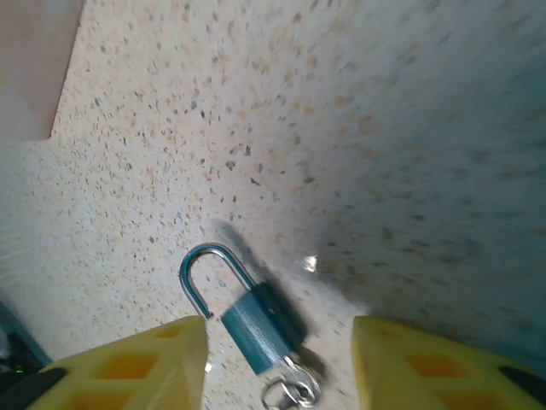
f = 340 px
Estimate how far from the lens the key at pixel [289, 392] is. [cm]
~11.9 centimeters.
Which is further off, pixel [139, 51] or pixel [22, 344]?
Pixel [22, 344].
Need depth of pixel [157, 332] from the camera. [cm]
~8.0 centimeters.
distance camera pixel [257, 272]
[cm]
~11.8 centimeters.
Farther one, pixel [14, 273] or pixel [459, 324]?
Pixel [14, 273].
Estimate how far from the lens pixel [375, 92] is. [cm]
~7.8 centimeters.
